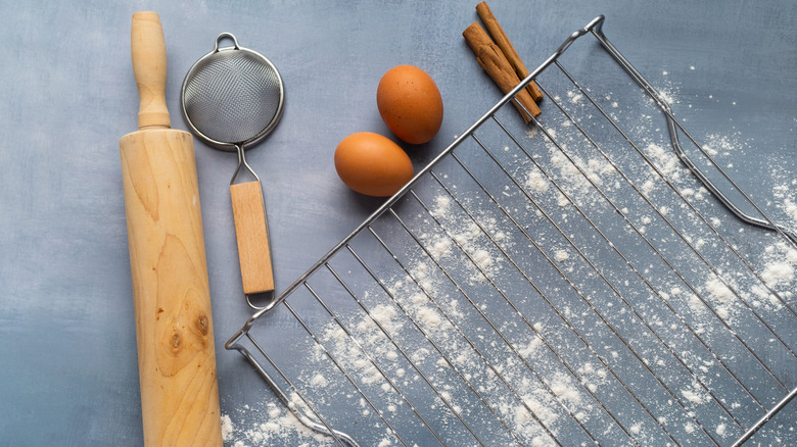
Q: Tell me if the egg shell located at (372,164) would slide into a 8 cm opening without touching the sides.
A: yes
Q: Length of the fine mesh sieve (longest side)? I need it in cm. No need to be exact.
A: approximately 21 cm
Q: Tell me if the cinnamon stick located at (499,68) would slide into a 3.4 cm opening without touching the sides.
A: yes
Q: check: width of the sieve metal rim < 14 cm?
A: yes
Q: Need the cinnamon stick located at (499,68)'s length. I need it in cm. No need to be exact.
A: approximately 8 cm
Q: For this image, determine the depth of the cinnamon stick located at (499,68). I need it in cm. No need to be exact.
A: approximately 59 cm
